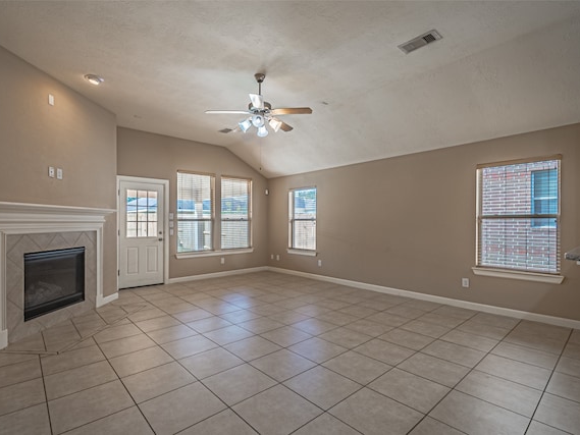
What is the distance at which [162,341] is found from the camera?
3195 mm

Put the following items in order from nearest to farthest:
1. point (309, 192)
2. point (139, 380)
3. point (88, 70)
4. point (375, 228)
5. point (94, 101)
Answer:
point (139, 380)
point (88, 70)
point (94, 101)
point (375, 228)
point (309, 192)

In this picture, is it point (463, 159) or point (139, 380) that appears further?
point (463, 159)

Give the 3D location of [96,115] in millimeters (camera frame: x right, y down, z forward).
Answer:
(-2890, -1519, 4442)

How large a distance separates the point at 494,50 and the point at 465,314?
3.26 m

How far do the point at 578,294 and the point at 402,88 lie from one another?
3.25 metres

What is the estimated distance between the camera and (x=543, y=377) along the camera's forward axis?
2.54 m

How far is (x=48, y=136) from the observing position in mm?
3567

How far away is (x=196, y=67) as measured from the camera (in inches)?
135

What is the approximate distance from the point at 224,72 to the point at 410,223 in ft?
12.1

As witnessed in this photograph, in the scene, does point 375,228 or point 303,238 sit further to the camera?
point 303,238

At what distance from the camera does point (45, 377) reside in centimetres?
245

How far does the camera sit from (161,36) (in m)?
2.83

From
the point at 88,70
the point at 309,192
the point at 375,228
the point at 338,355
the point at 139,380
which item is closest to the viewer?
the point at 139,380

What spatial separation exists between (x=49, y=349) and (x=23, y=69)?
9.83 ft

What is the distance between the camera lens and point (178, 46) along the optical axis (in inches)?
118

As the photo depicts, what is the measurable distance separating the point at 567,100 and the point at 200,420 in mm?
4739

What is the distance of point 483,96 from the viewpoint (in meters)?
3.68

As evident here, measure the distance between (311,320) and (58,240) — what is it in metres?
3.38

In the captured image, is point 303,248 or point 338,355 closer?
point 338,355

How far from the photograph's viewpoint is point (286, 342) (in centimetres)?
321

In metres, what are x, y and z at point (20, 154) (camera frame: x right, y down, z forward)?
(-2.92, -0.69, 3.22)

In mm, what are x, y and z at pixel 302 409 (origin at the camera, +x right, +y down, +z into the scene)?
(84, 1326, 2088)
